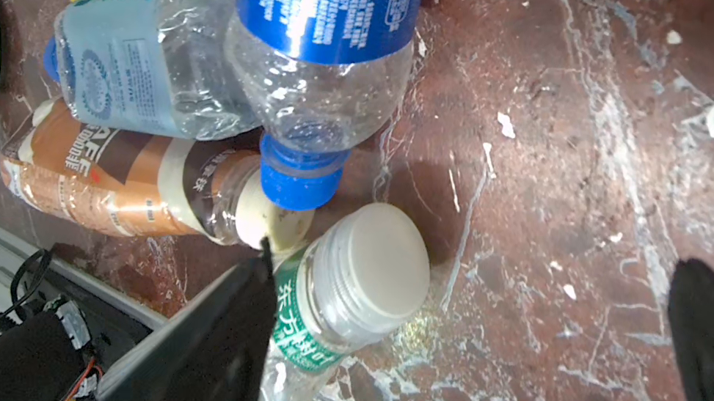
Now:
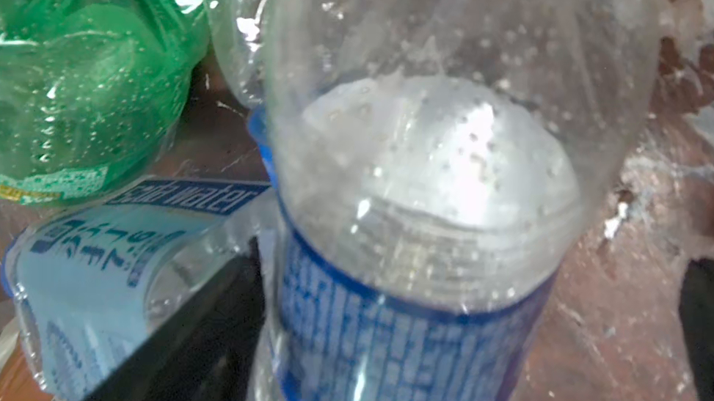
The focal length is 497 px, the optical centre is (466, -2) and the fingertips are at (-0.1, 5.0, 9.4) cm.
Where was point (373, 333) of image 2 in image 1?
out of view
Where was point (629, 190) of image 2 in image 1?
out of view
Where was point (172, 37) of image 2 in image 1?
out of view
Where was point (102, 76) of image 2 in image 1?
out of view
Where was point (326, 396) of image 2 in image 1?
out of view
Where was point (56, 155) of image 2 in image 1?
out of view
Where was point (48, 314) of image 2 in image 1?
[85, 44]
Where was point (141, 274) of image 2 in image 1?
out of view
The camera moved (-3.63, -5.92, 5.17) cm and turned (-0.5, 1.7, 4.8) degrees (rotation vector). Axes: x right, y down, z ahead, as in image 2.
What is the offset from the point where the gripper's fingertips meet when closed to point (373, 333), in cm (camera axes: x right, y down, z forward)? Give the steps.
Same point in image 1: out of view, so can't triangulate
Depth by eye ≈ 7.4 cm
Right of the camera ≈ -1.4 cm
Down from the camera ≈ 4.7 cm
Offset = (right, down, depth) - fingertips = (-1.4, 4.7, 7.4) - (-0.1, 5.0, 9.4) = (-1.3, -0.3, -2.0) cm
Would closing now pinch that exact spot? maybe
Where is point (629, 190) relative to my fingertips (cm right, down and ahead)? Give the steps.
Same point in image 1: out of view, so can't triangulate
Depth by eye ≈ 11.3 cm
Right of the camera ≈ 3.7 cm
Down from the camera ≈ 4.1 cm
Offset = (right, down, depth) - fingertips = (3.7, 4.1, 11.3) - (-0.1, 5.0, 9.4) = (3.8, -0.9, 1.9) cm
Would closing now pinch that exact spot? no
